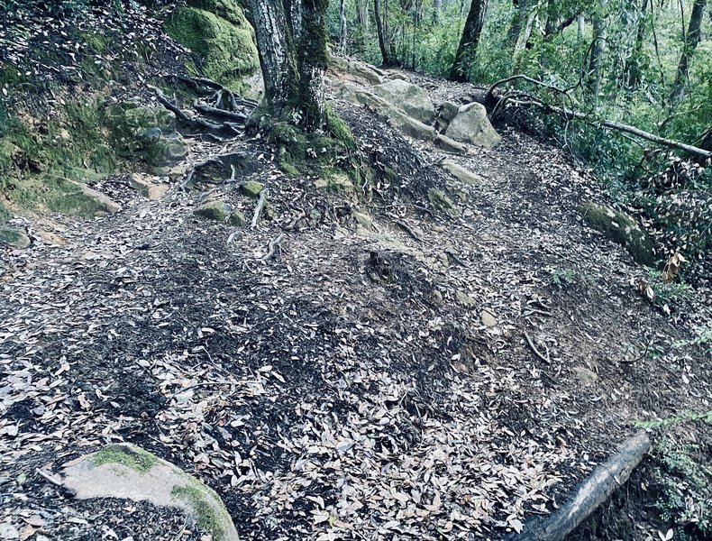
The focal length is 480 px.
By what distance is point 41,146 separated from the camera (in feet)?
17.4

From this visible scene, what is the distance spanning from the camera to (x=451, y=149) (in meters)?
8.49

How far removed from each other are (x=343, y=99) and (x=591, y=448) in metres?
6.18

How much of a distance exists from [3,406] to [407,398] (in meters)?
2.72

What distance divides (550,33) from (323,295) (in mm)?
8884

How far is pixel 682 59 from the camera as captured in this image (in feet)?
32.8

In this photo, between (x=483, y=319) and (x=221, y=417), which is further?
(x=483, y=319)

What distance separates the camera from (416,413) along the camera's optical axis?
376 centimetres

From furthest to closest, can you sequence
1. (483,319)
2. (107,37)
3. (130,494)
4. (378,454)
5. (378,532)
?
(107,37)
(483,319)
(378,454)
(378,532)
(130,494)

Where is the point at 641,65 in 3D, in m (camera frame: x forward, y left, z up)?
(7.93, -4.76, 3.42)

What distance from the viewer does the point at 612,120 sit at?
8.65m

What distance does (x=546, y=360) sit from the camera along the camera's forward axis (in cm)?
468

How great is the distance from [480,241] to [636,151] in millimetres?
3850

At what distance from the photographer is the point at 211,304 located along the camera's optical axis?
400 cm

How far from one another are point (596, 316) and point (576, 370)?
1032 millimetres

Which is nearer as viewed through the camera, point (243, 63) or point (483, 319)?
point (483, 319)

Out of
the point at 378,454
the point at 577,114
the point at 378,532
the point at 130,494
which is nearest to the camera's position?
the point at 130,494

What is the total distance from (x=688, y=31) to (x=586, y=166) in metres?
5.68

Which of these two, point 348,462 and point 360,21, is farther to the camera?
point 360,21

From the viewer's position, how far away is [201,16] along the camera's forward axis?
809 cm

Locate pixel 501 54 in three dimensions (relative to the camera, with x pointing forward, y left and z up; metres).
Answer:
(10.95, -3.36, 4.98)

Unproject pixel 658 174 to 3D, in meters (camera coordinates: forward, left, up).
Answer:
(7.23, -4.60, 1.46)

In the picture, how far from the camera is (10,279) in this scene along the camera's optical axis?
4.09 m
